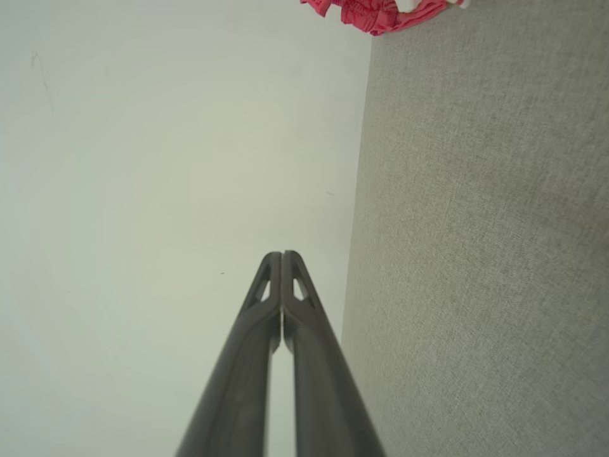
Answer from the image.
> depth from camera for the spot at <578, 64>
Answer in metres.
0.132 m
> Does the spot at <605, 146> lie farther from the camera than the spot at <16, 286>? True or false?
false
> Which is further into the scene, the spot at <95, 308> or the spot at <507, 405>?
the spot at <95, 308>
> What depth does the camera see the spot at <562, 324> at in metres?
0.136 m
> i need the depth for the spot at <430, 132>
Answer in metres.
0.243 m
